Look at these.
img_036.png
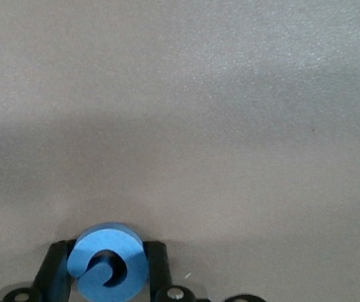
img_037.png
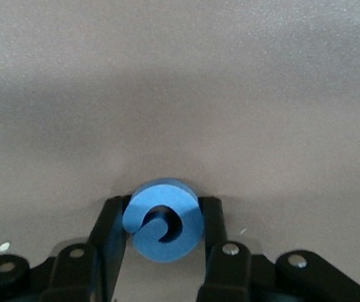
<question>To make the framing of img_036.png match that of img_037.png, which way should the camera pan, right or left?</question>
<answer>left</answer>
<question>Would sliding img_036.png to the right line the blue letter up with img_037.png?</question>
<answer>yes</answer>
